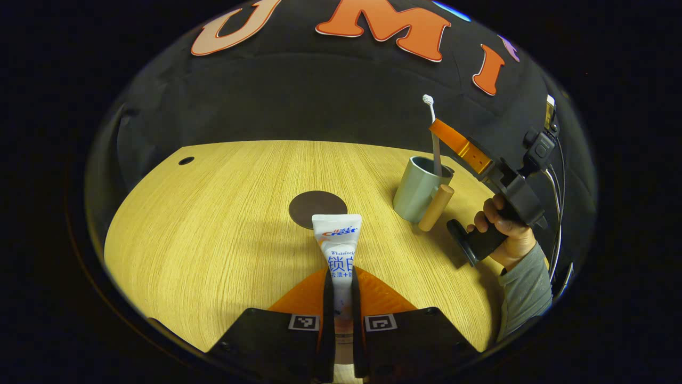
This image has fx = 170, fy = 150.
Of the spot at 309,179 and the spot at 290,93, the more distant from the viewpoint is the spot at 290,93.
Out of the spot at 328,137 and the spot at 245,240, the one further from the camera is the spot at 328,137.
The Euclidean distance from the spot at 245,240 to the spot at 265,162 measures 261 millimeters.
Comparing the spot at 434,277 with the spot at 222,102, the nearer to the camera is the spot at 434,277.
